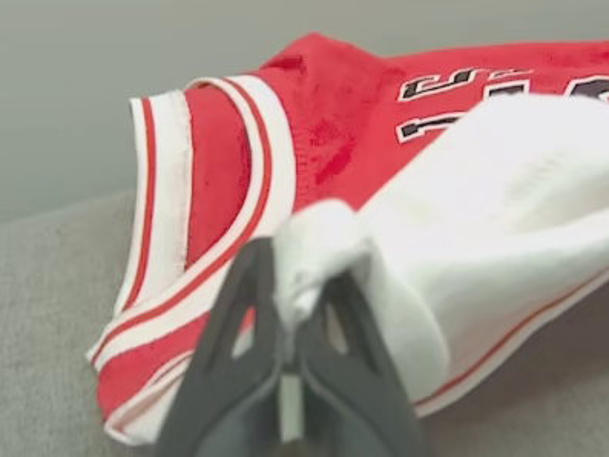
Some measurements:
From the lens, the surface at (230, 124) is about 30.4 centimetres away.
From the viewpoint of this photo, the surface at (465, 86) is 36.3 centimetres away.
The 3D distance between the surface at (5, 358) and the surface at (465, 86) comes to 24.0 centimetres.
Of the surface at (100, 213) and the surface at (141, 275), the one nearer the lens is the surface at (141, 275).
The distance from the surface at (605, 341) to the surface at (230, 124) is 15.9 centimetres.
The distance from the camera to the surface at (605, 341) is 24.5 centimetres.
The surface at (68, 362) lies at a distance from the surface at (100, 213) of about 9.8 centimetres.
